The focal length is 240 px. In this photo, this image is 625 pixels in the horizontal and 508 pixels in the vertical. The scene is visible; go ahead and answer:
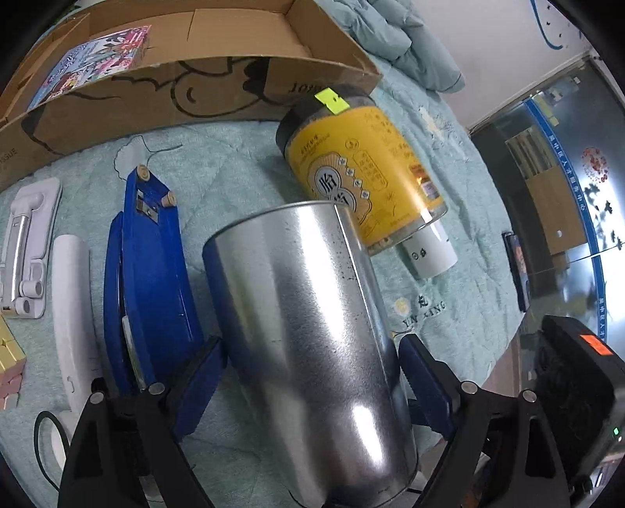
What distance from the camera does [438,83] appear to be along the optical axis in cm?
37.8

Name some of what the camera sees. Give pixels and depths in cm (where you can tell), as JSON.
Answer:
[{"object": "white stand", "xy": [24, 242]}, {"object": "teal quilt", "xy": [242, 156], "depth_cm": 17.7}, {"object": "yellow-labelled jar", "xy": [363, 172], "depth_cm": 13.3}, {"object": "open cardboard box", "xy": [176, 86], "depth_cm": 11.3}, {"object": "pastel cube", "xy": [10, 364]}, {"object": "white handle", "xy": [74, 313]}]

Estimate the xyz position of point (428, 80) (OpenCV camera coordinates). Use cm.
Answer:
(27.5, -45.0, 38.4)

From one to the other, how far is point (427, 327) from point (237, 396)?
0.181 meters

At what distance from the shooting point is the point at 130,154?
0.135 metres

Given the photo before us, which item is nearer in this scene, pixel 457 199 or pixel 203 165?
pixel 203 165

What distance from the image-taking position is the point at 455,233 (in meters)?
0.273

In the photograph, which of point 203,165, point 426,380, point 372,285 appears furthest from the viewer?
point 203,165

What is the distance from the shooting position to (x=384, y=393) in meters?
0.094

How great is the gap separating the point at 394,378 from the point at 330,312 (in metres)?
0.046

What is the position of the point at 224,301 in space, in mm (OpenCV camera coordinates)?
(-40, 14, 104)

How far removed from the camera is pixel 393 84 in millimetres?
322

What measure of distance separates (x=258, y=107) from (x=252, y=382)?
20.9cm

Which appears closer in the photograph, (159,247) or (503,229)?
(159,247)

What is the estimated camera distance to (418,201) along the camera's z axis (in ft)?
0.424

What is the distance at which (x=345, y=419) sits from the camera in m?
0.088

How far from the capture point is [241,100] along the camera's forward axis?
156mm

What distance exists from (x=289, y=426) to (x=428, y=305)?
0.176 meters
